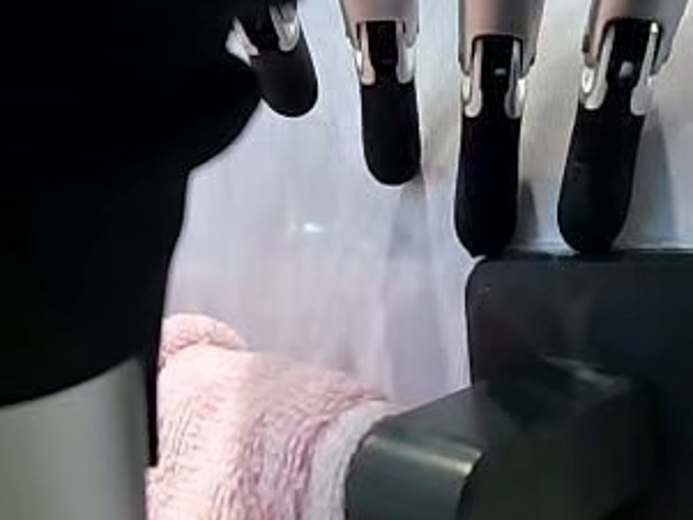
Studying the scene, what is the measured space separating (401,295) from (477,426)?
0.279ft

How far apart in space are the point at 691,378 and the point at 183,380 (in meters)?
0.12

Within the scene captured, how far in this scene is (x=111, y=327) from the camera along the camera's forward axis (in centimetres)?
6.8

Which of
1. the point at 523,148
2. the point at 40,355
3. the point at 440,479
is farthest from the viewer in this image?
the point at 523,148

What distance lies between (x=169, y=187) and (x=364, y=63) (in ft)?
0.32

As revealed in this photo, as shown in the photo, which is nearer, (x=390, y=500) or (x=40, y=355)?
(x=40, y=355)

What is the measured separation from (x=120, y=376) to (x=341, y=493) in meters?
0.08

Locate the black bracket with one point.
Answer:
(657, 419)

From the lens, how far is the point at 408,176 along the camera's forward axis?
0.655ft

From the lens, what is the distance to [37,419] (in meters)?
0.07

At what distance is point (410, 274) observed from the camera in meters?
0.21

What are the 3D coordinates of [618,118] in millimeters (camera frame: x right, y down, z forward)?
(49, -25, 126)

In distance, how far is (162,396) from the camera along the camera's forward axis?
19.2 centimetres

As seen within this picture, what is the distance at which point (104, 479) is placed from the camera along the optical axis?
0.238 ft

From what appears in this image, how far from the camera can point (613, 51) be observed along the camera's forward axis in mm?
117

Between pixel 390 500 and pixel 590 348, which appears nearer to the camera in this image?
pixel 390 500

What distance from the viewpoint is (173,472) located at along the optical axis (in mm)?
176

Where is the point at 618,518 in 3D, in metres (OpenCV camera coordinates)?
(0.059, 0.056, 0.152)
